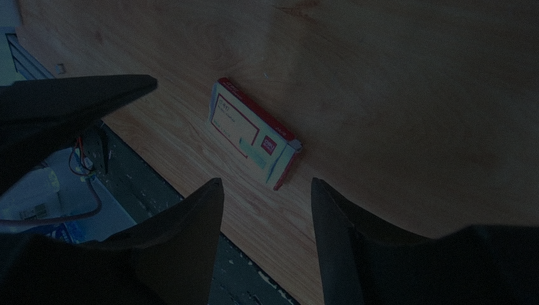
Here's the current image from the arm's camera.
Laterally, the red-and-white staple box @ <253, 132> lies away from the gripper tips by 0.008 m to the left.
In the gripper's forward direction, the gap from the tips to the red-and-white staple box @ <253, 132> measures 0.041 m.
